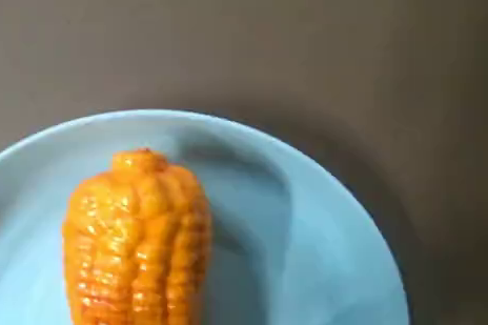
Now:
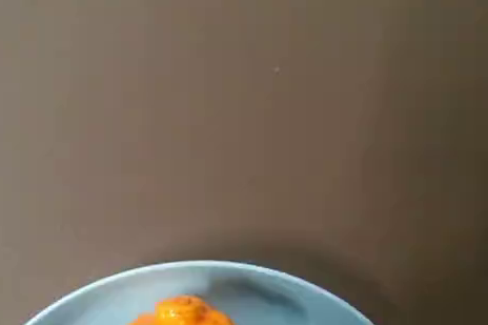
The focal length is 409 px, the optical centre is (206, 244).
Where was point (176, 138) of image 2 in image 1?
out of view
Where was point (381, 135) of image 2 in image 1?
out of view
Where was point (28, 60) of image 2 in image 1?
out of view
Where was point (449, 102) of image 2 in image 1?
out of view
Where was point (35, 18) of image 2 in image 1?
out of view
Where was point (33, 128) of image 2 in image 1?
out of view
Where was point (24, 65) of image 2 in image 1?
out of view
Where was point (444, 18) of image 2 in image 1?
out of view
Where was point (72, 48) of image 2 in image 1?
out of view
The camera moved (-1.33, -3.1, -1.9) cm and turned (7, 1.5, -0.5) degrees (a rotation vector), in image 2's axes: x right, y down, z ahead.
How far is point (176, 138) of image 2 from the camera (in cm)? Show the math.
Match in image 1: out of view, so can't triangulate
Depth by eye ≈ 15.2 cm
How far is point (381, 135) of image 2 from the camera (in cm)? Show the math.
Match in image 1: out of view, so can't triangulate
Depth by eye ≈ 15.7 cm
